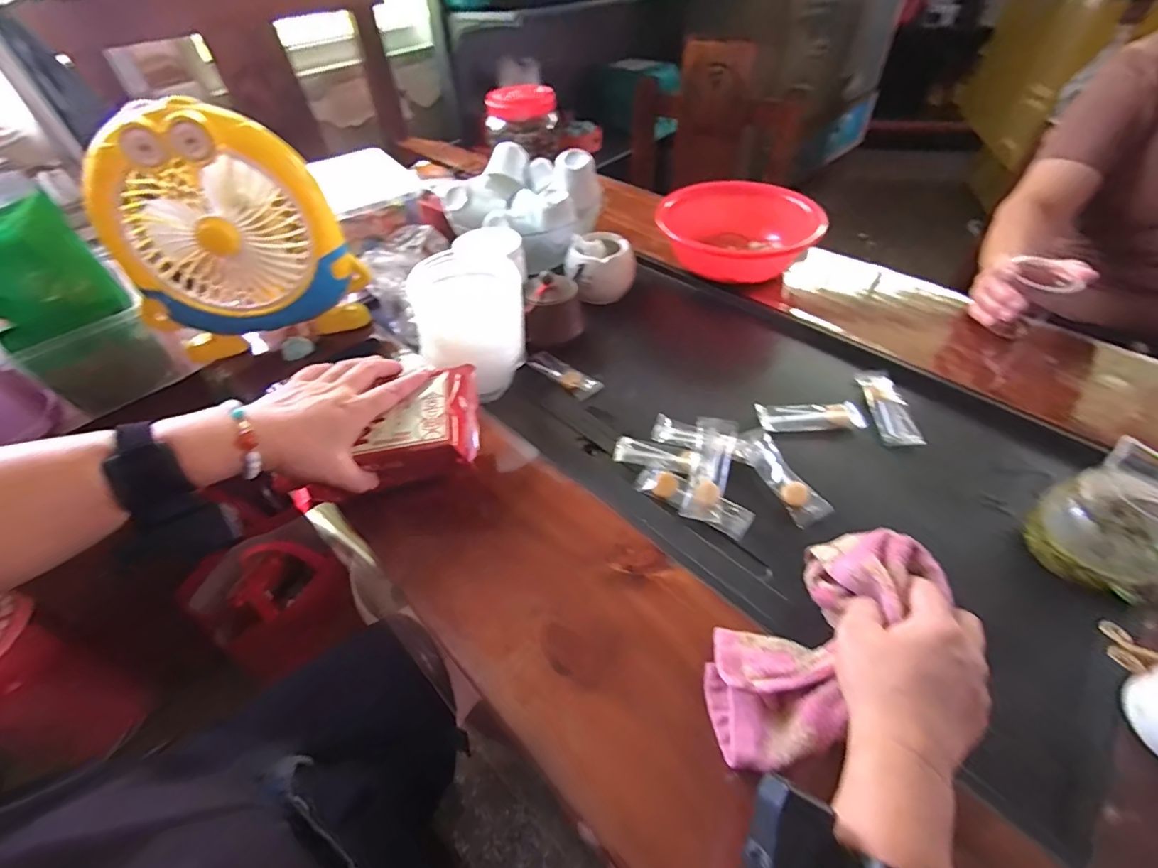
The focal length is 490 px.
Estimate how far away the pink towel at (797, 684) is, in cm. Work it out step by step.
Edge pixels: (719, 747), (934, 557)
Real size ~ 20.7 cm
Size in pixels = sqrt((934 - 719)**2 + (747 - 557)**2) = 287 px
Depth = focal length * real size / size in pixels = 490 * 20.7 / 287 = 35.3 cm
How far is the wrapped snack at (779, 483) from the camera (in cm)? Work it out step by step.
Edge pixels: (741, 434), (821, 520)
Real size ~ 11.9 cm
Size in pixels = sqrt((821 - 741)**2 + (520 - 434)**2) = 117 px
Depth = focal length * real size / size in pixels = 490 * 11.9 / 117 = 49.8 cm
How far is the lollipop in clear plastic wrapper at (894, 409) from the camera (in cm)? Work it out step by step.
Edge pixels: (870, 370), (907, 447)
Real size ~ 9.7 cm
Size in pixels = sqrt((907 - 870)**2 + (447 - 370)**2) = 85 px
Depth = focal length * real size / size in pixels = 490 * 9.7 / 85 = 55.9 cm
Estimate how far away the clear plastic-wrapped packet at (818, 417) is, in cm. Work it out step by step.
Edge pixels: (757, 419), (865, 417)
Real size ~ 12.0 cm
Size in pixels = sqrt((865 - 757)**2 + (419 - 417)**2) = 108 px
Depth = focal length * real size / size in pixels = 490 * 12.0 / 108 = 54.4 cm
